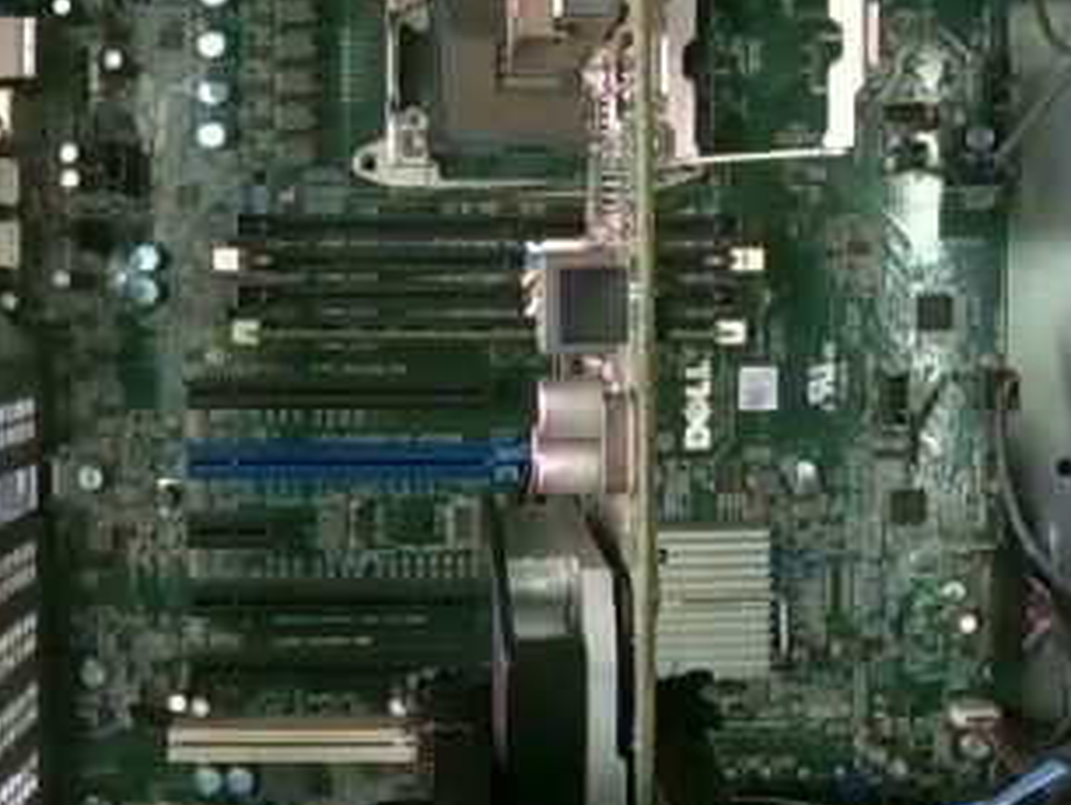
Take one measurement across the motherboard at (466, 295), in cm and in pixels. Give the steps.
True span ≈ 29.3 cm
Edge pixels: (2, 300), (1003, 290)
Apparent span = sqrt((1003 - 2)^2 + (300 - 290)^2) = 1001 px
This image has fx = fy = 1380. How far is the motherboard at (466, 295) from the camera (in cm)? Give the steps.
Depth = focal length * true span / apparent span = 1380 * 29.3 / 1001 = 40.4 cm
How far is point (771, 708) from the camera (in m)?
0.411
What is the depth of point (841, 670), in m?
0.411
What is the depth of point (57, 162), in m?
0.401
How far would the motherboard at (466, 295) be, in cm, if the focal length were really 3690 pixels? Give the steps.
Depth = focal length * true span / apparent span = 3690 * 29.3 / 1001 = 108.0 cm
